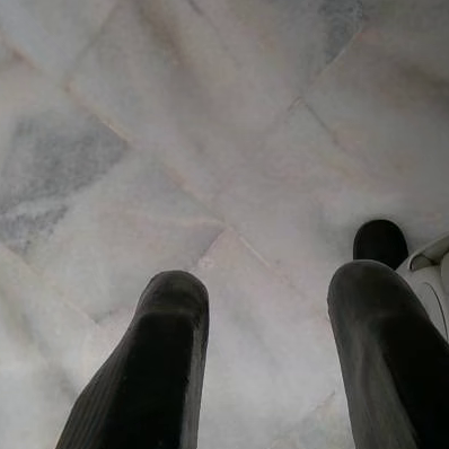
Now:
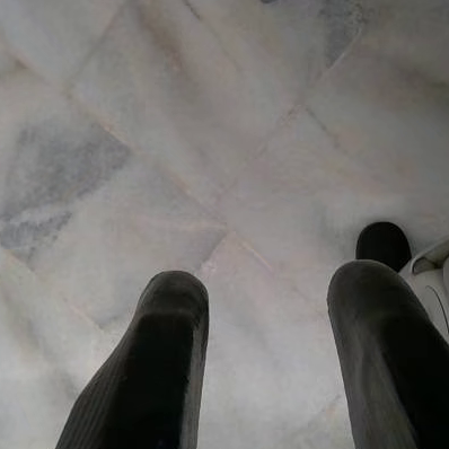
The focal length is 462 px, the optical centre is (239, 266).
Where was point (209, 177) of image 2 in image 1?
[207, 172]
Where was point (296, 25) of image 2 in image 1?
[296, 20]
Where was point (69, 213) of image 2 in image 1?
[65, 207]
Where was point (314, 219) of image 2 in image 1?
[311, 216]
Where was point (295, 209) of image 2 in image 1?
[292, 205]
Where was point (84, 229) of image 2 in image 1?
[80, 223]
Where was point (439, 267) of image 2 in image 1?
[436, 264]
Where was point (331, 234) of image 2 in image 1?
[328, 231]
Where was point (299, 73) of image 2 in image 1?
[299, 69]
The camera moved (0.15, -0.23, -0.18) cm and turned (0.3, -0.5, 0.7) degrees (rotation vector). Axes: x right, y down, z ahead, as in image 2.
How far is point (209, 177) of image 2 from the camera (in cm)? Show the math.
Same point in image 1: (207, 172)
Lens distortion: small
With the camera's turn undone = (207, 172) rotated by (-0.3, 0.5, -0.7) degrees = (210, 175)
Disparity in y = 175 - 177 = -2 px, too small to triangulate
Depth by eye ≈ 64.4 cm
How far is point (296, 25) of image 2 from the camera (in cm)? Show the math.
Same point in image 1: (296, 20)
Lens distortion: small
With the camera's turn undone = (296, 20) rotated by (-0.3, 0.5, -0.7) degrees = (297, 22)
Disparity in y = 22 - 25 = -3 px, too small to triangulate
Depth by eye ≈ 61.3 cm
